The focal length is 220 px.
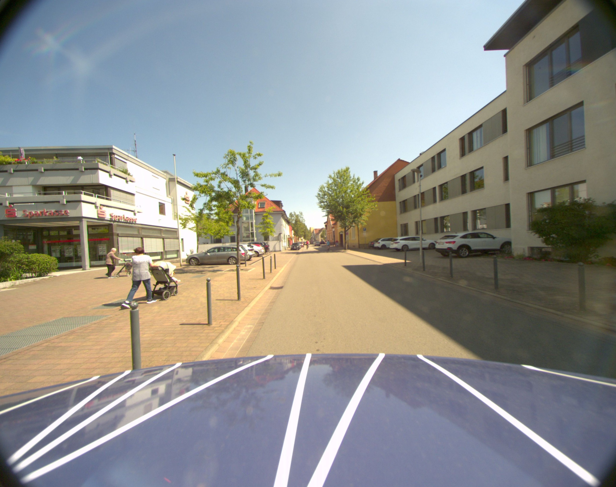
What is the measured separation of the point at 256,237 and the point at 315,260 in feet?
76.8

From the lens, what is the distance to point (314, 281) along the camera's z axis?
922cm

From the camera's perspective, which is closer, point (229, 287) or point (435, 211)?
point (229, 287)

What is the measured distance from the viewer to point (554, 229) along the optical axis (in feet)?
28.0

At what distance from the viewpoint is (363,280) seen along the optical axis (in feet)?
28.5

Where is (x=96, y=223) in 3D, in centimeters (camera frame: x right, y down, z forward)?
(-1464, -154, 1489)

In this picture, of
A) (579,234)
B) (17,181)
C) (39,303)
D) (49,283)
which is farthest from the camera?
(17,181)

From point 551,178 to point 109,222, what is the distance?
26.7 metres

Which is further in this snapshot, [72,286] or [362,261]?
[362,261]

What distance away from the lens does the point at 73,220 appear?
45.5 ft

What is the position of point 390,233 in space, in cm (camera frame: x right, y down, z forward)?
(1233, -183, 3296)

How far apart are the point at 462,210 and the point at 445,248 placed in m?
8.63

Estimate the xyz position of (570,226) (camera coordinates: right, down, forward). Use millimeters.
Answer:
(9742, -712, 8069)

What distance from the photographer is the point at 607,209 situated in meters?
7.46

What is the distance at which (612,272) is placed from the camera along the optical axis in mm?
7162

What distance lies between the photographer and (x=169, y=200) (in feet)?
80.1

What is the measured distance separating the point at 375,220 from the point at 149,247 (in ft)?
93.0

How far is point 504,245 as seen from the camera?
43.1ft

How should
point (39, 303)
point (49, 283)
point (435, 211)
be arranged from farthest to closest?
point (435, 211), point (49, 283), point (39, 303)

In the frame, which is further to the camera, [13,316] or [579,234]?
[579,234]

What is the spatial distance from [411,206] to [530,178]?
17653 millimetres

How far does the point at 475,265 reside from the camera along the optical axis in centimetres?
1064

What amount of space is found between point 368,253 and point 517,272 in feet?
49.2
